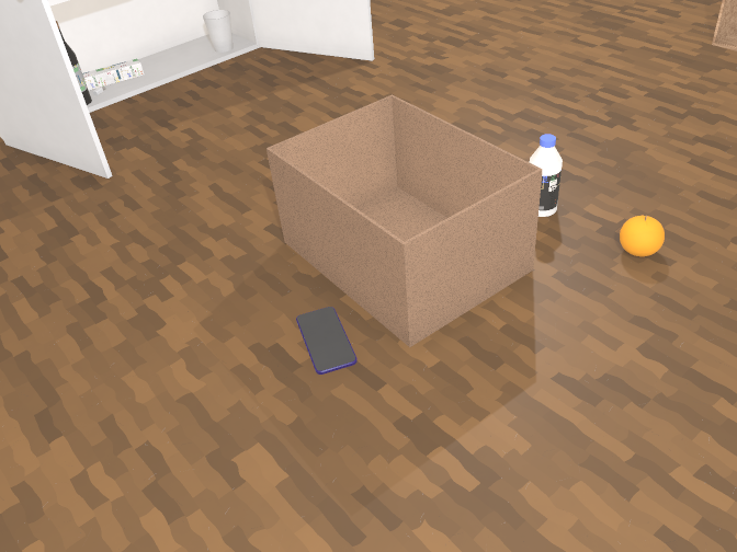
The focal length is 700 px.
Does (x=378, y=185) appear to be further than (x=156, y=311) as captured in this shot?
Yes

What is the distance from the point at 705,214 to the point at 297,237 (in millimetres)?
812

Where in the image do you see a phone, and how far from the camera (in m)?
[326, 341], 1.201 m

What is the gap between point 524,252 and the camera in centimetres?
126.4

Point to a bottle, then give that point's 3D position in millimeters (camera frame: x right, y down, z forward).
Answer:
(550, 174), at (354, -198, 1372)

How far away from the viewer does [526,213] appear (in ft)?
3.96

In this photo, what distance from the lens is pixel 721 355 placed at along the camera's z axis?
44.06 inches

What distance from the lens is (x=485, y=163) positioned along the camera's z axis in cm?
127.7

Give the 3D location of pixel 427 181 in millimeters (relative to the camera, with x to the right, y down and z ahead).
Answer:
(121, -197, 1455)

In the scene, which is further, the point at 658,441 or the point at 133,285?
the point at 133,285

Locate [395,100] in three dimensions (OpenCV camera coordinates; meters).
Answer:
(0.054, -0.355, 1.416)

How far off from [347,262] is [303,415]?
289 millimetres

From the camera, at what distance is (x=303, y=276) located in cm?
135.1

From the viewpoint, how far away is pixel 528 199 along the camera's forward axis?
118.9 cm

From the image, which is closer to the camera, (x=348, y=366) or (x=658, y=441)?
(x=658, y=441)

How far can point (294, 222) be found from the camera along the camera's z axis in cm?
135.0

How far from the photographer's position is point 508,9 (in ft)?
7.64

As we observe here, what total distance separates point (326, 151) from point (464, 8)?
1.25 metres

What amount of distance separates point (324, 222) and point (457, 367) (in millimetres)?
344
